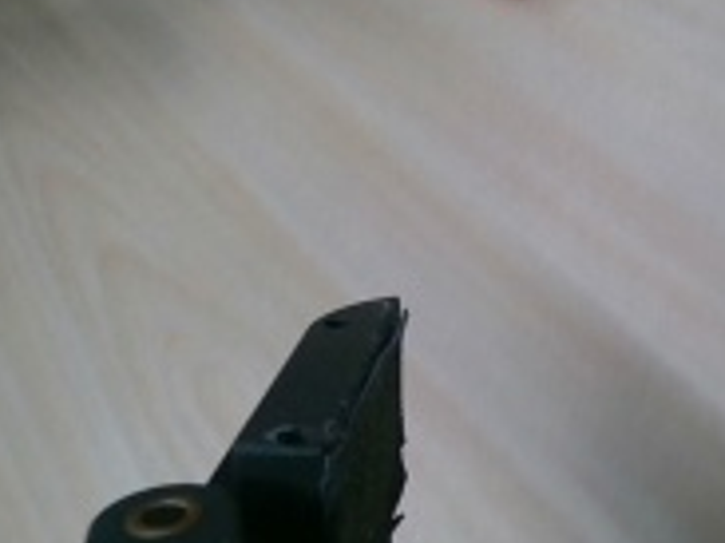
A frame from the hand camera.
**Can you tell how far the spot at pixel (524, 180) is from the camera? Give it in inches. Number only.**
7

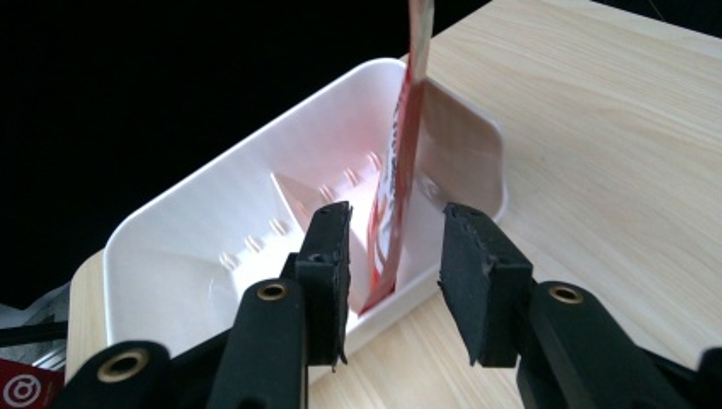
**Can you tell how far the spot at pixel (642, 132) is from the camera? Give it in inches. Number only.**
11

